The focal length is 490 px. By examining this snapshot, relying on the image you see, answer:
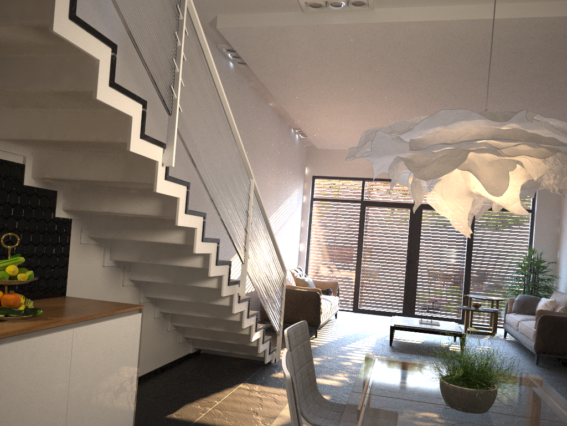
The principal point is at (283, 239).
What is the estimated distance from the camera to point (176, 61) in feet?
8.99

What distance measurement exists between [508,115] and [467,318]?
792 centimetres

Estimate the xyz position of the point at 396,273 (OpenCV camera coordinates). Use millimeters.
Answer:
(2404, 718, 10461)

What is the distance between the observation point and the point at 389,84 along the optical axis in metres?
6.05

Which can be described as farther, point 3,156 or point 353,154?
point 3,156

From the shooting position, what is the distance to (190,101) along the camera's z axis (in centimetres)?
292

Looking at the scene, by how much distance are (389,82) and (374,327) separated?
4.42m

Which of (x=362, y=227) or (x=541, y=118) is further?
(x=362, y=227)

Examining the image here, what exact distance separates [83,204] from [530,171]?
2620 mm

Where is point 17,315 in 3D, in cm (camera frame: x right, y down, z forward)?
(-129, 37, 238)

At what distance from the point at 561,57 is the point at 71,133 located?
4.68m

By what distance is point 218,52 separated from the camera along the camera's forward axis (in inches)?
223

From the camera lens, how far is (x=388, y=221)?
10.5m

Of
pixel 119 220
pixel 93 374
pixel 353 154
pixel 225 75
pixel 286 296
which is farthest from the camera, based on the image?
pixel 286 296

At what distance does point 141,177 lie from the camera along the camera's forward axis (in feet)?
9.17

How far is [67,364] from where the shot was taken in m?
2.52

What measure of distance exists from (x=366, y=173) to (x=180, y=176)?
625 centimetres

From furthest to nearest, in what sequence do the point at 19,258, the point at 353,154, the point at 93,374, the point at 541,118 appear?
the point at 93,374 > the point at 19,258 > the point at 353,154 > the point at 541,118

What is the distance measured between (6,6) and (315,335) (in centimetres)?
605

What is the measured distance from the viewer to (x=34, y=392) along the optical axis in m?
2.30

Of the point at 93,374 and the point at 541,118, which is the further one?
the point at 93,374

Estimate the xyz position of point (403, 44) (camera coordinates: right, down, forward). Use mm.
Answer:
(1191, -1937, 4870)

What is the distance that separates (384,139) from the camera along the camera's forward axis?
1940 mm
